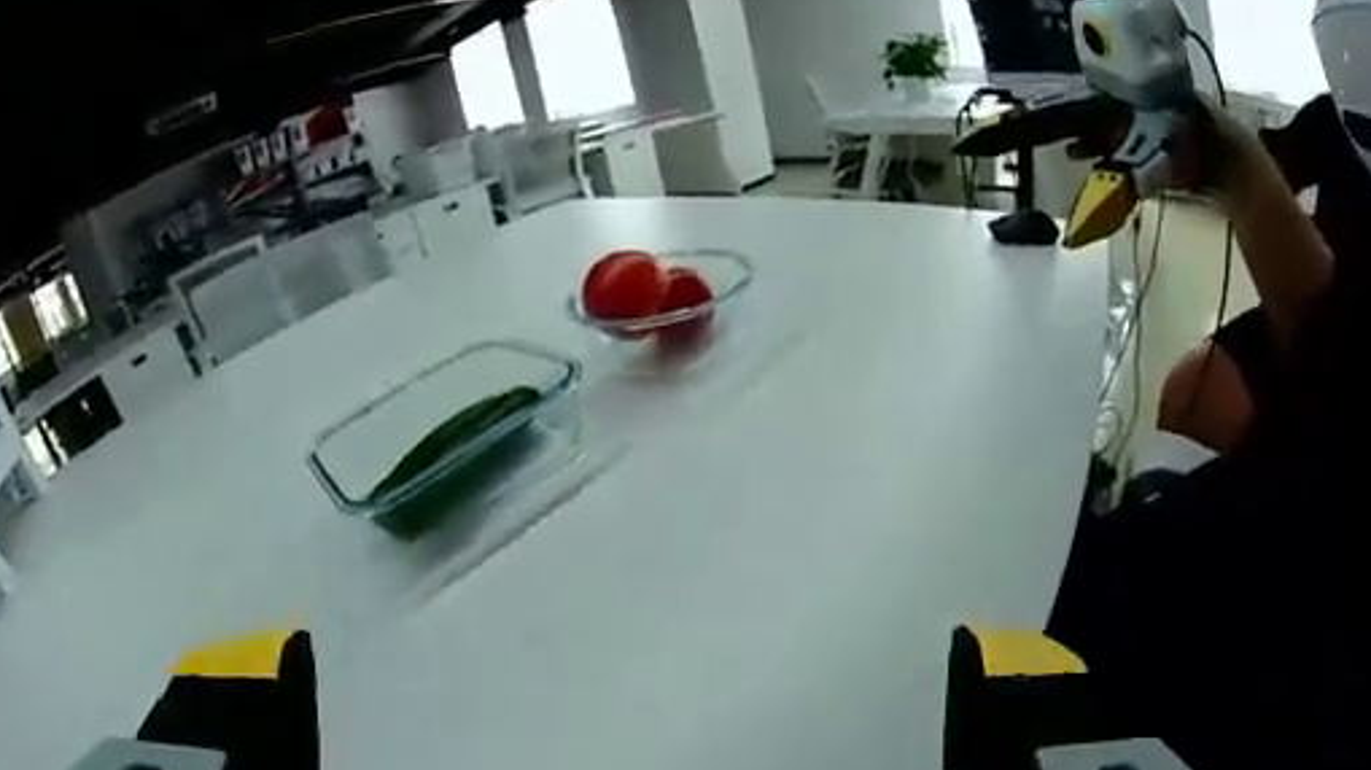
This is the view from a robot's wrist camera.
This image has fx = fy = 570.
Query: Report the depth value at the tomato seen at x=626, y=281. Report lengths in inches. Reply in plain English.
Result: The z-distance from the camera to the tomato seen at x=626, y=281 is 17.8 in.
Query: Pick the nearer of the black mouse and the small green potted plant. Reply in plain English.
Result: Of the black mouse and the small green potted plant, the camera is closer to the black mouse.
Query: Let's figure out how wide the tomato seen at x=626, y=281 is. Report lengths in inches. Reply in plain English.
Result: The tomato seen at x=626, y=281 is approximately 2.6 in in width.
